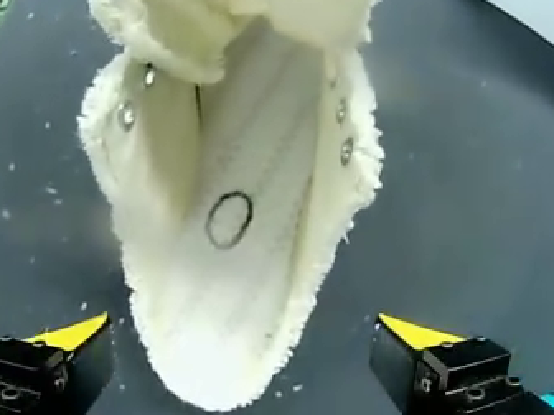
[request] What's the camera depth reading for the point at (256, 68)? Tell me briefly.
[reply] About 200 millimeters.
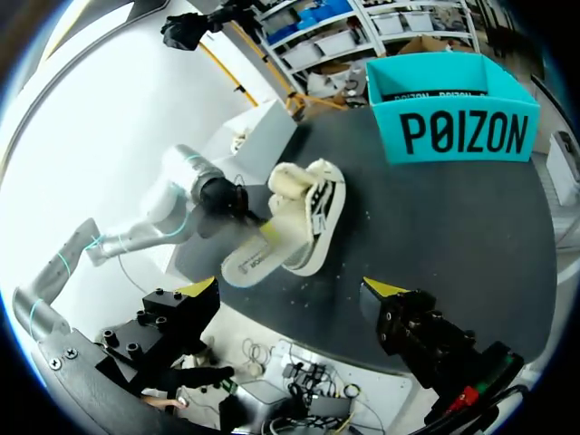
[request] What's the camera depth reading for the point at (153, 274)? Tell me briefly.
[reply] About 1303 millimeters.
